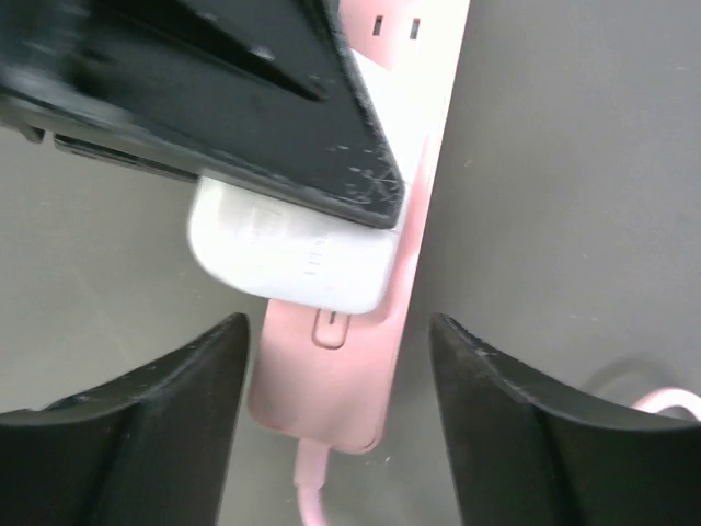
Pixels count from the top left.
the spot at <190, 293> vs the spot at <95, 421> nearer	The spot at <95, 421>
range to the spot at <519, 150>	19 cm
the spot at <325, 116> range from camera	9 cm
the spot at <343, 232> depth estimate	10 cm
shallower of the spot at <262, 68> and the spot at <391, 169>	The spot at <262, 68>
